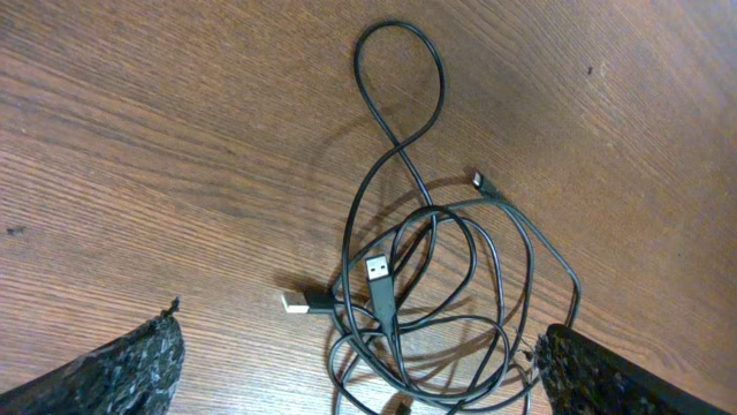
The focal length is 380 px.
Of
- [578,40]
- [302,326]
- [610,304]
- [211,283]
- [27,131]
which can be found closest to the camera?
[27,131]

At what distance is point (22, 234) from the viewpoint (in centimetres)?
15.8

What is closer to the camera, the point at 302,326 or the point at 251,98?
the point at 251,98

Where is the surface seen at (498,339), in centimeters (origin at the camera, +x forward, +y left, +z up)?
(29.7, -10.3, -10.5)

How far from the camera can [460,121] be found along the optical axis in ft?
0.844

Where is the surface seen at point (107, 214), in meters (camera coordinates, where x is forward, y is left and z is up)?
(0.171, 0.121, -0.003)

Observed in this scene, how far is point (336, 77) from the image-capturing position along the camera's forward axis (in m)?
0.214

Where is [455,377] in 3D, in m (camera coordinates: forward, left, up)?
(0.282, -0.065, -0.128)

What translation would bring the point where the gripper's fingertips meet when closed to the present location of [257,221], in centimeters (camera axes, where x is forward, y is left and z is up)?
(10.7, 5.9, 2.6)

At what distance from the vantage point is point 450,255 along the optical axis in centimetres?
26.6

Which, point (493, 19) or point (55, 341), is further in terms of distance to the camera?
point (493, 19)

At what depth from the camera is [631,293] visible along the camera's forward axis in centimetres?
38.1

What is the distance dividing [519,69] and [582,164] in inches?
4.21

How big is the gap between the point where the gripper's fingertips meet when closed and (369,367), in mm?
167

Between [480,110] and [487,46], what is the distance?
4.4 centimetres

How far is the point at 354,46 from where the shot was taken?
0.710ft

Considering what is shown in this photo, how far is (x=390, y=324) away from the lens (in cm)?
24.4

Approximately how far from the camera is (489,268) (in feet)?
0.935

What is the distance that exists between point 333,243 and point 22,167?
14.7 cm

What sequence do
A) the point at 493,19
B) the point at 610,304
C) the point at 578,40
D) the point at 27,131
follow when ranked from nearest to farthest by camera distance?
the point at 27,131 → the point at 493,19 → the point at 578,40 → the point at 610,304

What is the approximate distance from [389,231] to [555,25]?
211 millimetres

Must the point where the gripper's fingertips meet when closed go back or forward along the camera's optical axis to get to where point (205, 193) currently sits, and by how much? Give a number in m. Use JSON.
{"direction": "forward", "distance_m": 0.094}

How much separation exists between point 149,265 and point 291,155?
9.0 centimetres

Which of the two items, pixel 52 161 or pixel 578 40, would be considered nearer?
pixel 52 161

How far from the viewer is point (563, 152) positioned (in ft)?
1.015

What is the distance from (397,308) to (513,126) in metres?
0.159

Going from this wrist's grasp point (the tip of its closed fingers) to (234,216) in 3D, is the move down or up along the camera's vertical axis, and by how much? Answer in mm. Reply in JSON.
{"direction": "up", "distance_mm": 30}
